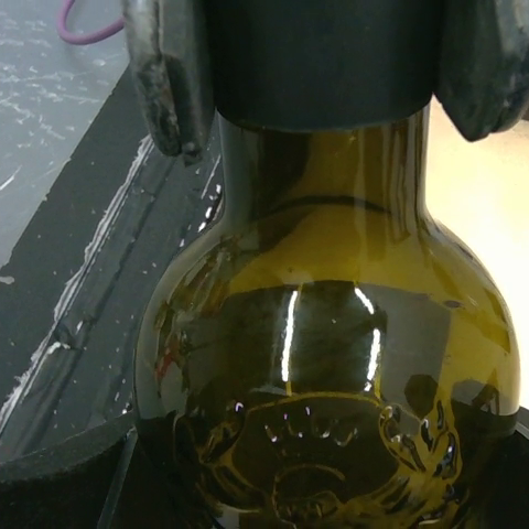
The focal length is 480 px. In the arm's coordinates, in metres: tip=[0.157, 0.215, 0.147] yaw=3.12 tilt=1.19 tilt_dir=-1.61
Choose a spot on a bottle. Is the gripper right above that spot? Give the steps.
Bottle: at (328, 353)
Where the gripper would land: (328, 388)
Offset right in the image: about -0.004 m
Offset up in the image: about -0.012 m, after correcting for the viewing angle (in raw pixels, the point is above the landing spot)
Image right, in the arm's axes = (cos(yaw), sin(yaw)) = (cos(3.12), sin(3.12)) = (-1.000, 0.022)
Image up, in the arm's axes = (-sin(yaw), cos(yaw)) = (-0.022, -1.000)
Move = offset right * image right + offset up * image up = -0.004 * (-1.000, 0.022) + (-0.012) * (-0.022, -1.000) = (0.004, 0.012) m
Goal = tip + move = (0.157, 0.215) + (0.004, 0.012) = (0.161, 0.227) m
Distance to move = sqrt(0.004^2 + 0.012^2) = 0.013 m
Lined up (within 0.02 m)? 0.013 < 0.02, so yes
